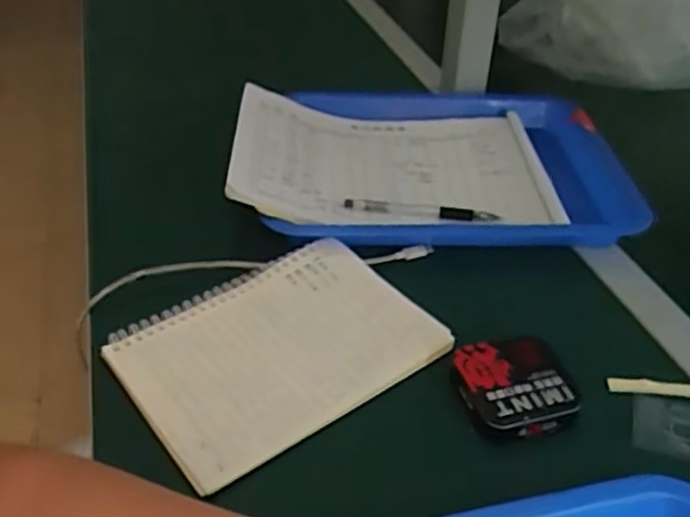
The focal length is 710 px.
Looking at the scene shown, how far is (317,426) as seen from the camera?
0.444 meters

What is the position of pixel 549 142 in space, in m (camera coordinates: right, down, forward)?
(0.210, -0.120, 0.727)

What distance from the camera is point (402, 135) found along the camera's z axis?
0.713 m

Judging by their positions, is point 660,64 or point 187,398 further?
point 660,64

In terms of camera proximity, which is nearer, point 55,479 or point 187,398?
point 55,479

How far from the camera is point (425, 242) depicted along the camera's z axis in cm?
58.1

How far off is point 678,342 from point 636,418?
0.265 feet

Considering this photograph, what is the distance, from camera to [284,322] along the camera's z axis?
0.512 metres

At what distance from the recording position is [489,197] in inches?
25.29

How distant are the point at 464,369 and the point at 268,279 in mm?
168

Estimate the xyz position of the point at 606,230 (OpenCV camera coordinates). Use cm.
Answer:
(21.2, -2.3, 57.2)

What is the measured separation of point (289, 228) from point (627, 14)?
1.658 ft

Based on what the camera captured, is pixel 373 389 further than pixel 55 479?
Yes

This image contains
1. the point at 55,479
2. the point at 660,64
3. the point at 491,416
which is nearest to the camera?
the point at 55,479

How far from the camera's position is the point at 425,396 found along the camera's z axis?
474mm

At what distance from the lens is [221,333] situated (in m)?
0.505

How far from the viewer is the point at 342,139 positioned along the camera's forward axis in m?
0.686

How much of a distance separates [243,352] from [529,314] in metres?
0.220

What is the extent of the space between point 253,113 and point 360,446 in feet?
1.113

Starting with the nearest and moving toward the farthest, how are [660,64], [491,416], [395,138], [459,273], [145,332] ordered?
[491,416], [145,332], [459,273], [395,138], [660,64]

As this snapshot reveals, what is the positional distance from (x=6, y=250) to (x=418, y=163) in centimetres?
141.1

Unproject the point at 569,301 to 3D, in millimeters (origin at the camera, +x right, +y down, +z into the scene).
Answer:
(174, 33, 548)

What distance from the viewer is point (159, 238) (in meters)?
0.594
